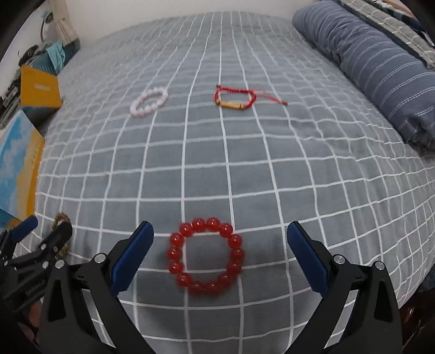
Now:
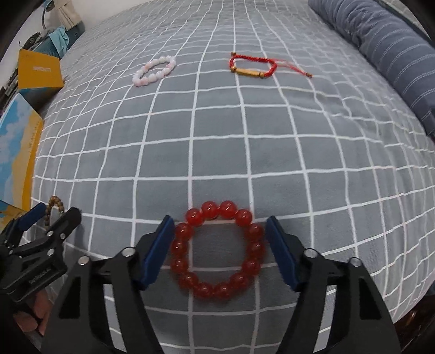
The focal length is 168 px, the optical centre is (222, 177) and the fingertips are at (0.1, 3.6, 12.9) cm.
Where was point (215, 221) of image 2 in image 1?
[203, 233]
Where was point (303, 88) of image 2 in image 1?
[278, 116]
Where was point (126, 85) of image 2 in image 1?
[124, 113]
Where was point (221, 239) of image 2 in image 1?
[209, 247]
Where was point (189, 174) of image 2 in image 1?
[182, 196]
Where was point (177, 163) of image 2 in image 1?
[172, 187]
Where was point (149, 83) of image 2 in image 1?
[145, 115]
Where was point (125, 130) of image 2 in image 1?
[126, 158]
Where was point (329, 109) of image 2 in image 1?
[302, 133]
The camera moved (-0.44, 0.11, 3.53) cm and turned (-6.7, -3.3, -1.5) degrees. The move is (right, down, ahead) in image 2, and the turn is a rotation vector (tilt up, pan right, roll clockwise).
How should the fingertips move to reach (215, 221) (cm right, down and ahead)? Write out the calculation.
Match in image 1: (203, 233)
Lens distortion: too large to triangulate
Depth ≈ 12.5 cm
Right of the camera = (x − centre x) × depth / focal length = (215 − 222) × 12.5 / 168 = -0.5 cm
Down from the camera = (y − centre y) × depth / focal length = (221 − 177) × 12.5 / 168 = 3.3 cm
From the fingertips = (right, down, depth) − fingertips = (-0.5, 3.3, 12.5) − (0.1, 3.6, 12.9) = (-0.6, -0.3, -0.4) cm
If I closed now, would that point be between the fingertips? yes
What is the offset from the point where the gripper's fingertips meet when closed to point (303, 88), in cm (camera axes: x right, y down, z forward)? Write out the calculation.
Match in image 1: (278, 116)
Lens distortion: too large to triangulate
Depth ≈ 17.4 cm
Right of the camera ≈ 10.3 cm
Down from the camera ≈ -11.3 cm
From the fingertips = (right, down, depth) − fingertips = (10.3, -11.3, 17.4) − (0.1, 3.6, 12.9) = (10.2, -14.9, 4.5) cm
If I closed now, would that point be between the fingertips? no
